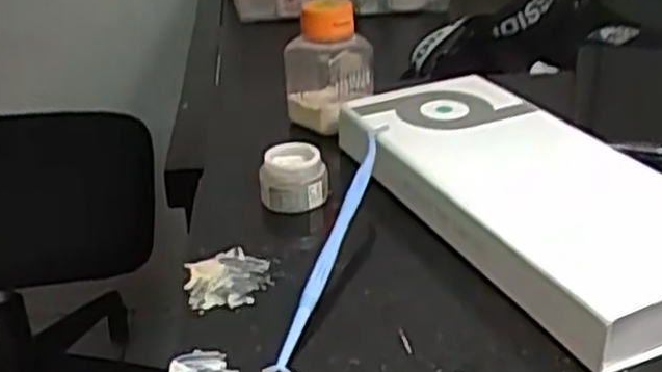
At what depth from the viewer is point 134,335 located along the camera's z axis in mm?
1693

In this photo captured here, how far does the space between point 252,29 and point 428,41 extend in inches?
16.50

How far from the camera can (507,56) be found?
2.147 ft

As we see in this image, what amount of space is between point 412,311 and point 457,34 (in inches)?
13.97

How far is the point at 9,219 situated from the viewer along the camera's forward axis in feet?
4.14

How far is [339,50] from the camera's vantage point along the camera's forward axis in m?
0.46

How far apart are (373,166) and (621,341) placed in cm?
14.9

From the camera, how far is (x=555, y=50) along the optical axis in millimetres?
663

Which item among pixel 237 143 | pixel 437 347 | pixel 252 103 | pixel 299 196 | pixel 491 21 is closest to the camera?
pixel 437 347

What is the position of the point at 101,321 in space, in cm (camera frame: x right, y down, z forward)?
(-43.3, 25.6, 155.1)

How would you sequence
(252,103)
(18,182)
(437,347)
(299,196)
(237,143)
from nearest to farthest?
(437,347) < (299,196) < (252,103) < (237,143) < (18,182)

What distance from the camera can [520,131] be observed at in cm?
41.6

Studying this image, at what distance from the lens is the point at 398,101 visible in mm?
453

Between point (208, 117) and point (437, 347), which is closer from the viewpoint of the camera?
point (437, 347)

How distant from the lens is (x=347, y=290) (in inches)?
13.74

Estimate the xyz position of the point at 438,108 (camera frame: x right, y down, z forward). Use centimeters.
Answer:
(5.7, -4.1, 44.3)

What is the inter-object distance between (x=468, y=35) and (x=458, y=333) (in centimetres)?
37.0

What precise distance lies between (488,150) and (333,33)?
107mm

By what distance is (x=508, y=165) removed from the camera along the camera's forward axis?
437 mm

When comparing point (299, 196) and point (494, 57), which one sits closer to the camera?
point (299, 196)

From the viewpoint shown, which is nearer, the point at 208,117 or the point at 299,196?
the point at 299,196

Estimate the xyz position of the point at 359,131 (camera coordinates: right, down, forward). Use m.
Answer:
(0.015, -0.029, 0.435)

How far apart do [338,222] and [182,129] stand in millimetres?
482
